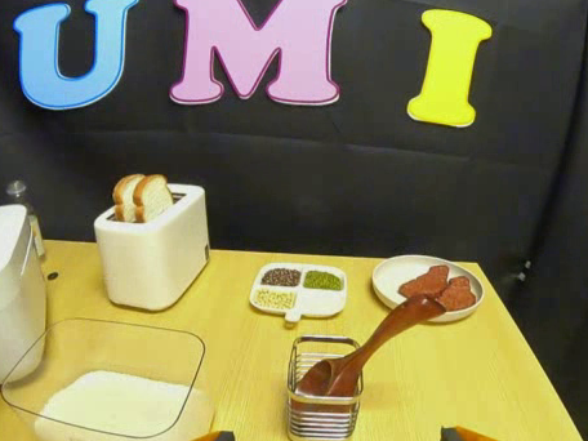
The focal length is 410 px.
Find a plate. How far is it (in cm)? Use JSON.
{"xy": [390, 280], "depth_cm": 74.5}
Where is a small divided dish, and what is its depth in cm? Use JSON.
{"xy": [297, 289], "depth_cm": 69.5}
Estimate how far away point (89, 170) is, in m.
0.82
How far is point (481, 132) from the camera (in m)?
0.84
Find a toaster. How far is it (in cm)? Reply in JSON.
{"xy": [152, 239], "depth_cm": 57.0}
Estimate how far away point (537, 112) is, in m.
0.82
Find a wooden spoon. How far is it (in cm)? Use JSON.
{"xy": [374, 347], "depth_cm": 38.8}
